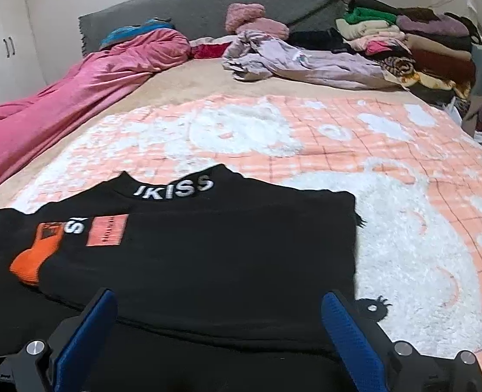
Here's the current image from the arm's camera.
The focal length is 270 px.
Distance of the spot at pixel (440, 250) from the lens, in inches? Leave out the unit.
8.1

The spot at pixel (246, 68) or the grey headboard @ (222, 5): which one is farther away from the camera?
grey headboard @ (222, 5)

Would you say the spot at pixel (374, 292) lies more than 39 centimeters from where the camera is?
No

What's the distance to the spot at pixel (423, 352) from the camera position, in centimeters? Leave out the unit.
13.3

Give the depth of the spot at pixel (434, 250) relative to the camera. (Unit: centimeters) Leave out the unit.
20.6

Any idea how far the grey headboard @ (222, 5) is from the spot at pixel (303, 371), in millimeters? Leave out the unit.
2086

